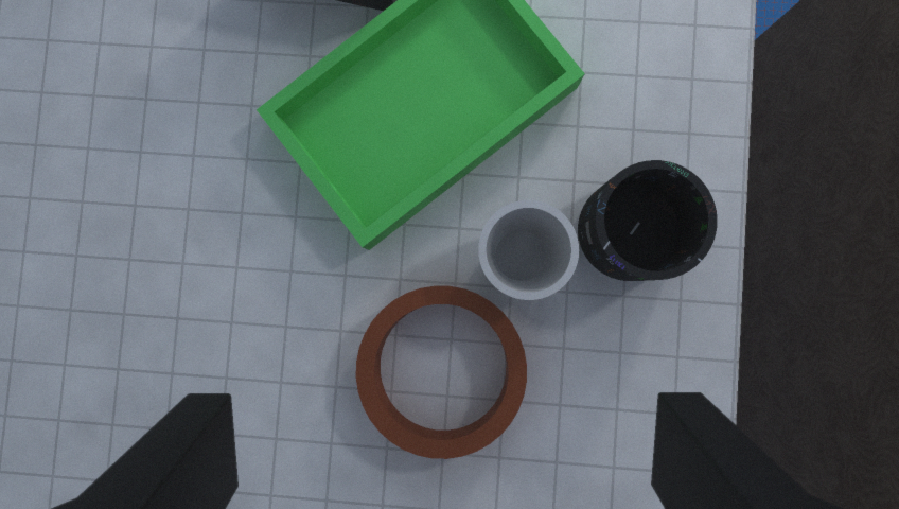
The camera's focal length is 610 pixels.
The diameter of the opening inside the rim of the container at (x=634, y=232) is 5.3 cm.
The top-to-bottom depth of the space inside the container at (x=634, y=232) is 4.5 cm.
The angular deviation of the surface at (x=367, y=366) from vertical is 90°.
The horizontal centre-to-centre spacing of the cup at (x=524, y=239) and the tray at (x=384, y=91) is 11.1 cm.
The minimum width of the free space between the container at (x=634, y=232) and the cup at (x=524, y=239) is 1.1 cm.
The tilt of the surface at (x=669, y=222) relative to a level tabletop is 0°.
